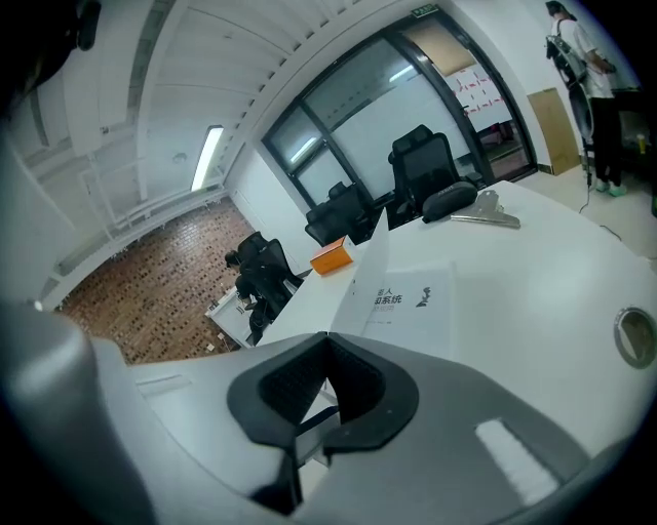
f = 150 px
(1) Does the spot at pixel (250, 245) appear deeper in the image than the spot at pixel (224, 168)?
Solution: no
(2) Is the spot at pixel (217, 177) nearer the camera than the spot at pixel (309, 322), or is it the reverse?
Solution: That would be the spot at pixel (309, 322).
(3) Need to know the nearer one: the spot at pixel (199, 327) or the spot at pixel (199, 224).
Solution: The spot at pixel (199, 327) is in front.
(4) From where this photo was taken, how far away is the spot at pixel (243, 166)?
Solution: Looks like 7.8 feet.
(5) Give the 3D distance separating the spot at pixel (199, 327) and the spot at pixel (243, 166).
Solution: 9.2 feet
